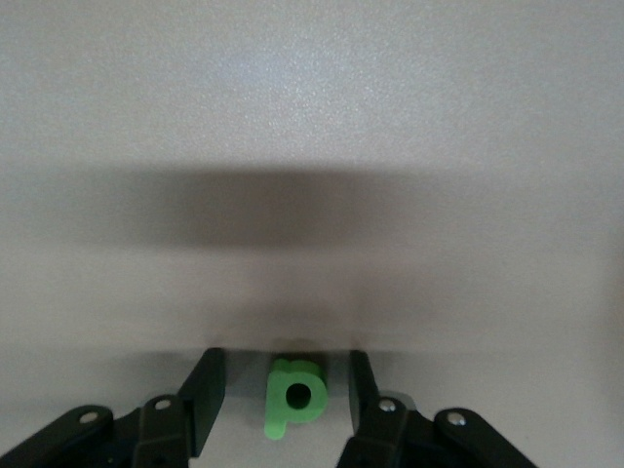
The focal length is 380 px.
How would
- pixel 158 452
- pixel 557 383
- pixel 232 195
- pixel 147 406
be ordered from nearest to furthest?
pixel 158 452 < pixel 147 406 < pixel 232 195 < pixel 557 383

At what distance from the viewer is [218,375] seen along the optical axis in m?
0.145

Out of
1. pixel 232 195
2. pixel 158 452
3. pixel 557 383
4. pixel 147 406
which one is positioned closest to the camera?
pixel 158 452

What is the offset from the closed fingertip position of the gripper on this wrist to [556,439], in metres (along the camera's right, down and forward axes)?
(0.117, 0.030, 0.000)

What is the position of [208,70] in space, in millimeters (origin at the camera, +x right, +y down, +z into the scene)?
(-36, -56, 128)

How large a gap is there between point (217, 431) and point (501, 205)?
0.147 m

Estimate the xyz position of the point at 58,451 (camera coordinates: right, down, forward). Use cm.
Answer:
(-6.2, 5.3, 9.1)

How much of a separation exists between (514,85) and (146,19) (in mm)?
128

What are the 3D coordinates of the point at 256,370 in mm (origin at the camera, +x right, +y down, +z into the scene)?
(-23, 55, 153)

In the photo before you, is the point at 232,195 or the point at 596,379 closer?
the point at 232,195

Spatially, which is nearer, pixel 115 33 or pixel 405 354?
pixel 115 33

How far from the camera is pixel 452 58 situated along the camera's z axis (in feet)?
0.425

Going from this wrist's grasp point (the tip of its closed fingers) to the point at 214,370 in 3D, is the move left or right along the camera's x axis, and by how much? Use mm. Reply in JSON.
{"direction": "left", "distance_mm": 26}

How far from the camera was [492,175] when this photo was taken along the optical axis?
13.9 centimetres

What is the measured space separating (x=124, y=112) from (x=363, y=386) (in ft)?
0.410

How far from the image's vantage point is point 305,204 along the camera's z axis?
0.139 m

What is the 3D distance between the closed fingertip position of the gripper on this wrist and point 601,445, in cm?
14.1

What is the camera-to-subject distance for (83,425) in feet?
0.329

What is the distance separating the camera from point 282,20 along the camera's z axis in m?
0.125

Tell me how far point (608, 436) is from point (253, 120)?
0.200 m

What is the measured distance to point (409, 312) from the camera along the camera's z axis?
150 millimetres

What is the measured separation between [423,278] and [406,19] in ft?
0.304

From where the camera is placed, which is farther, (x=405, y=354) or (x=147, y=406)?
(x=405, y=354)

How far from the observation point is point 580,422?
16.3cm

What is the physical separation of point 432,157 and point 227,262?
85 mm

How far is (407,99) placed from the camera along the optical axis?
13.2cm

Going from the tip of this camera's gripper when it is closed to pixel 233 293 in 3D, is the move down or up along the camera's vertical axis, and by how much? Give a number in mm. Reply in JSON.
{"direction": "up", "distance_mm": 37}
